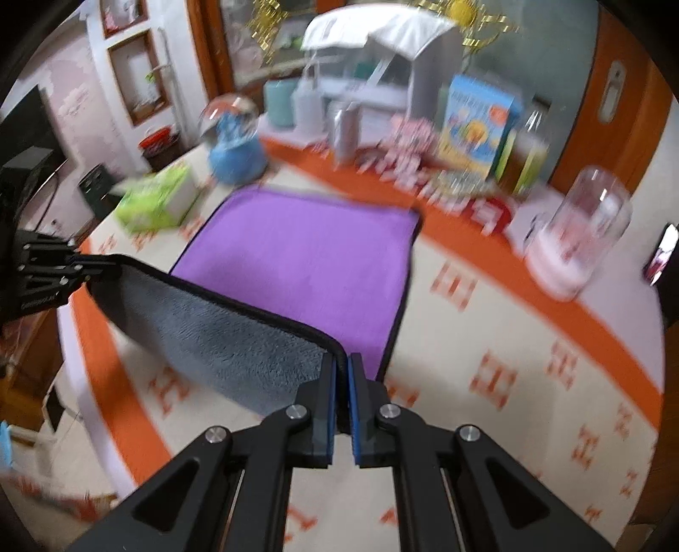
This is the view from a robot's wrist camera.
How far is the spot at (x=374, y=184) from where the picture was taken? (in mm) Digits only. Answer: 377
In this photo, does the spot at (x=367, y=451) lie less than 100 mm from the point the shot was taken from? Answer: Yes.
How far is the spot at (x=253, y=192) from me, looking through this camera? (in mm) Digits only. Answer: 364
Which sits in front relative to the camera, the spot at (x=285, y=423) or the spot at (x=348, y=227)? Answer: spot at (x=285, y=423)
